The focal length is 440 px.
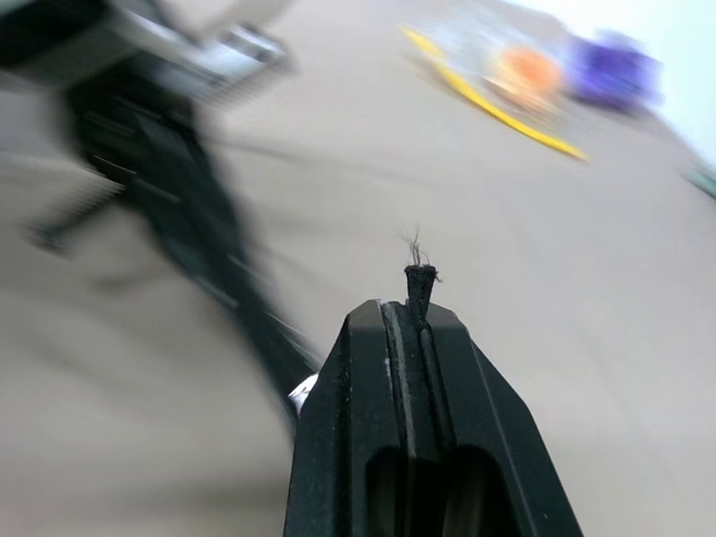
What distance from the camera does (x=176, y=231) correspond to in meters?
0.13

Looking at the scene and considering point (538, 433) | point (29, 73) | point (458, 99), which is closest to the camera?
point (538, 433)

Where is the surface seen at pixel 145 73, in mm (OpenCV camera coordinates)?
(-60, -57, 127)

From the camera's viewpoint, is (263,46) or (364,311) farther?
(263,46)

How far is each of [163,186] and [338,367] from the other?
3.73 inches

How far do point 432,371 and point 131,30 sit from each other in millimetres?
110

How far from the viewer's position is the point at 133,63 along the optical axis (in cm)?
12.2

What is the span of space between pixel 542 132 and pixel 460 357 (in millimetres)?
486

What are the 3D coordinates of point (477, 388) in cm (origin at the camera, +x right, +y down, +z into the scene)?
(1.8, 1.8, 6.4)

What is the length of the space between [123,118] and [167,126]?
1.3cm

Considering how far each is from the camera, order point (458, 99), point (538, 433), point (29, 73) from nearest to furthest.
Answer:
point (538, 433) < point (29, 73) < point (458, 99)

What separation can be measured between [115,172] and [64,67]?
4.5cm

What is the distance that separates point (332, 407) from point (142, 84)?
0.12m

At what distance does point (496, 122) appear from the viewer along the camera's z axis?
471 millimetres

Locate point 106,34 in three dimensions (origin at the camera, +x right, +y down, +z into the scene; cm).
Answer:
(-6.1, -5.8, 10.8)

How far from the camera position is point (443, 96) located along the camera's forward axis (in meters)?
0.47

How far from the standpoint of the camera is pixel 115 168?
0.491ft

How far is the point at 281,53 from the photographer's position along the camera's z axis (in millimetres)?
153

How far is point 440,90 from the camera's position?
0.48m

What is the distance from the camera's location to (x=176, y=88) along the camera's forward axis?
5.30 inches

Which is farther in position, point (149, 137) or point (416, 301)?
point (149, 137)

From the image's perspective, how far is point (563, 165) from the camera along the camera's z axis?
45.3 centimetres

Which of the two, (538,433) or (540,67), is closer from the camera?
(538,433)
